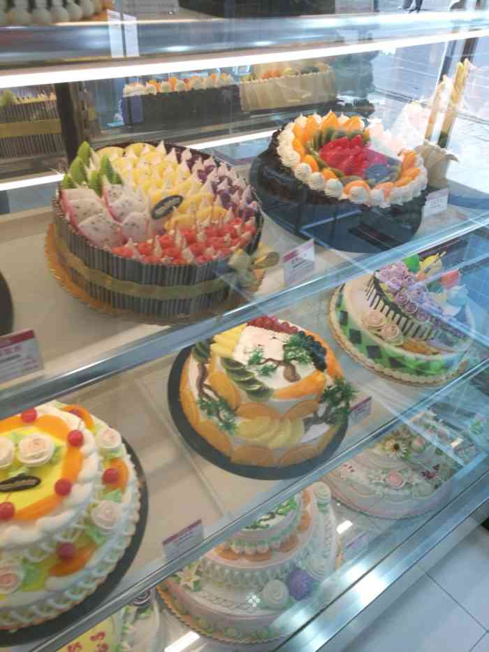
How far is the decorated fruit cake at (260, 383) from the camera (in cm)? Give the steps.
Opposite edges: (168, 392), (353, 392)
Physical size ≈ 35.3 cm
Apparent size = 353 - 168 = 185 px
Focal length ≈ 510 px
Distance from the camera = focal length · physical size / apparent size = 510 · 35.3 / 185 = 97.3 cm
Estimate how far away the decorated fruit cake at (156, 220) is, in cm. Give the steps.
Opposite edges: (50, 228), (263, 228)
Physical size ≈ 34.1 cm
Apparent size = 263 - 50 = 213 px
Distance from the camera = focal length · physical size / apparent size = 510 · 34.1 / 213 = 81.6 cm
